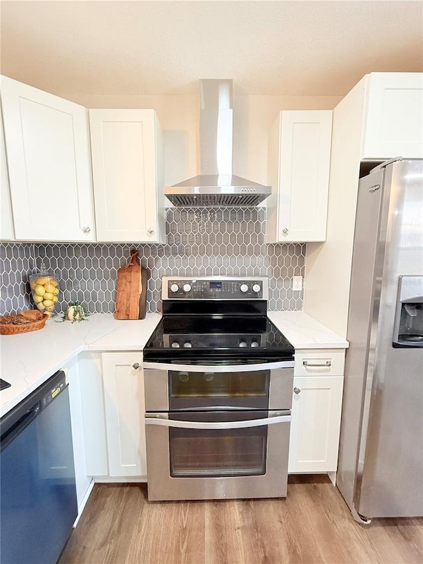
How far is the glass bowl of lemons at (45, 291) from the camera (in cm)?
176.0
